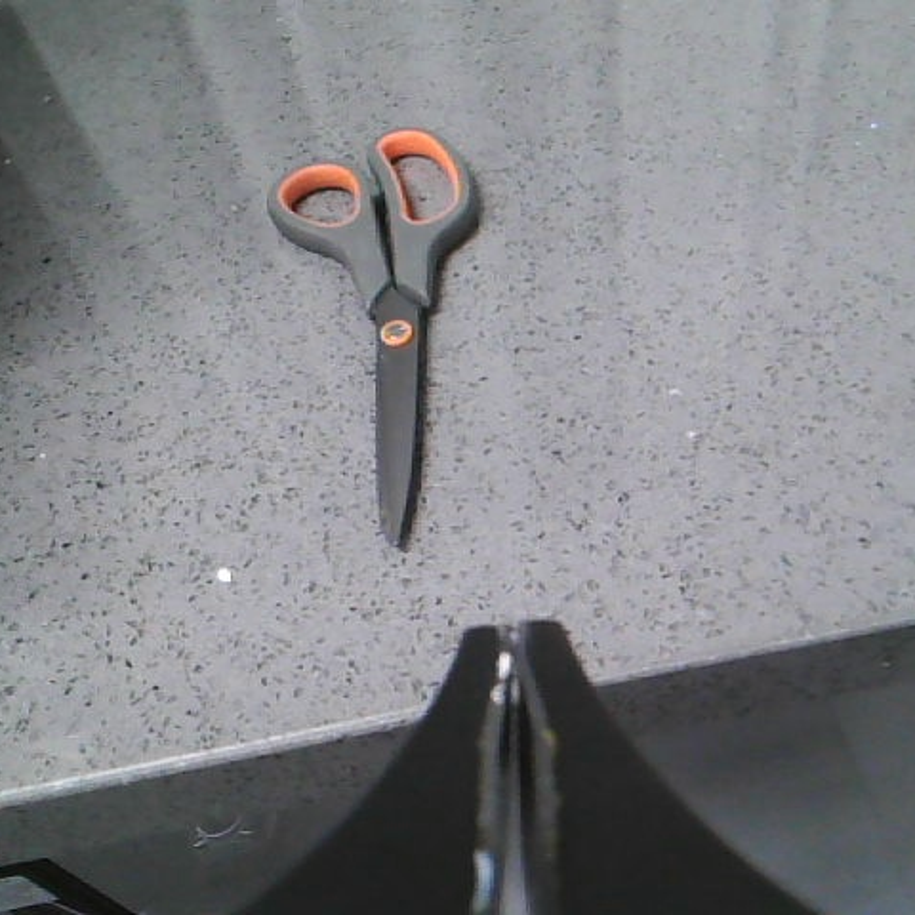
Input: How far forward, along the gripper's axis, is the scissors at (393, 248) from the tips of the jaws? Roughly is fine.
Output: 0.24 m
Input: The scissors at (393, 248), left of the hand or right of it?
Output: left
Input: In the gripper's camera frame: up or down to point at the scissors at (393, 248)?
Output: up
